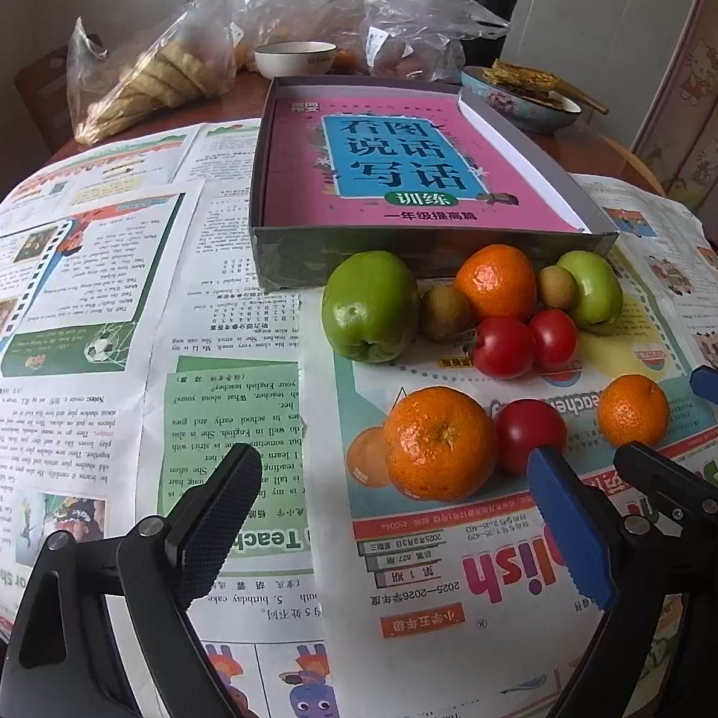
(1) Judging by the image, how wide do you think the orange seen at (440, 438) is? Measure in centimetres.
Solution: The span of the orange seen at (440, 438) from edge to edge is 3.8 cm.
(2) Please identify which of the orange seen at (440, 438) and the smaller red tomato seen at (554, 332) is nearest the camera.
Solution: In this photo, of the orange seen at (440, 438) and the smaller red tomato seen at (554, 332), the one closer to the camera is the orange.
